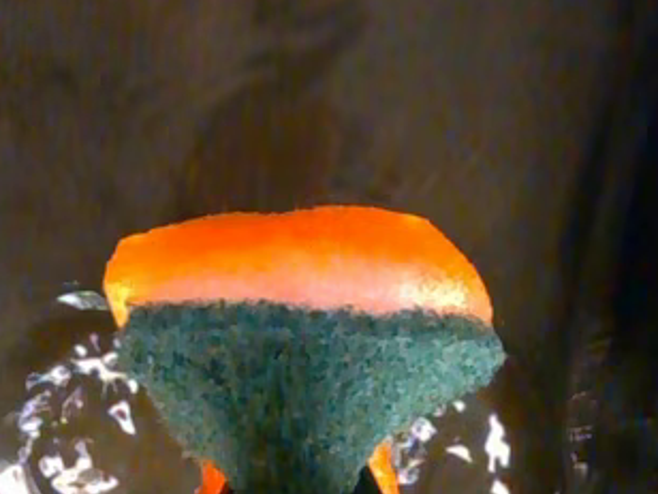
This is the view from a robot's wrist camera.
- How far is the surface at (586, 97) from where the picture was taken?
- 16 centimetres
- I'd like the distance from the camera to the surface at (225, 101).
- 15 centimetres
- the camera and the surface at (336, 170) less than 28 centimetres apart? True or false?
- true
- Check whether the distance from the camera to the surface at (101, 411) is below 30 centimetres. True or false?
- true
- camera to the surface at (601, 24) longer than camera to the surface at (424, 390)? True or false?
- true
